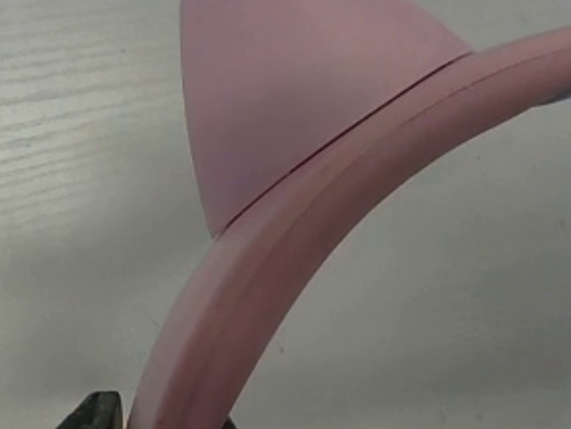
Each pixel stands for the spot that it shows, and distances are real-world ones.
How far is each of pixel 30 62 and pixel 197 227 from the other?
0.275ft

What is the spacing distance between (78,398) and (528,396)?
0.623 feet

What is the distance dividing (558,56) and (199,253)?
0.193 metres

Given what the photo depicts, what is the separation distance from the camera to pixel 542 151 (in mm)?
336

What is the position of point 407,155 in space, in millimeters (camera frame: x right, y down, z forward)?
(16, -8, 109)

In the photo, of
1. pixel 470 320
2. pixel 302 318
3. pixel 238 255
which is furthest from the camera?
pixel 470 320

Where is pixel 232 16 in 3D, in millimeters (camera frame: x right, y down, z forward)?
(-8, -30, 124)

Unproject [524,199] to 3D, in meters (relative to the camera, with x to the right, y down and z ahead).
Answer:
(0.096, -0.005, 0.334)

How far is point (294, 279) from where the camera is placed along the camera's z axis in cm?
10.5

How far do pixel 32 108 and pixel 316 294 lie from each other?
12.8 cm

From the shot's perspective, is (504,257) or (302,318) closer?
(302,318)

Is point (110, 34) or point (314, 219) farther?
point (110, 34)

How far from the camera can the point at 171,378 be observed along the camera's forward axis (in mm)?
101

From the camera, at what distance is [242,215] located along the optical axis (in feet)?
0.373

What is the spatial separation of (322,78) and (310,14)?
1.1 centimetres

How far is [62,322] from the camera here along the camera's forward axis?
0.913 feet

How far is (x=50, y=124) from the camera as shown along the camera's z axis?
0.277 m

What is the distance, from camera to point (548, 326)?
0.339 metres

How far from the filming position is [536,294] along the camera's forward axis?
1.106 ft

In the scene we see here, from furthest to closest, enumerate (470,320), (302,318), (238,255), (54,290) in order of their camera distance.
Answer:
1. (470,320)
2. (302,318)
3. (54,290)
4. (238,255)

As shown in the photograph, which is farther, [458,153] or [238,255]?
[458,153]

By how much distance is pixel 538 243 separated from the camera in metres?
0.337
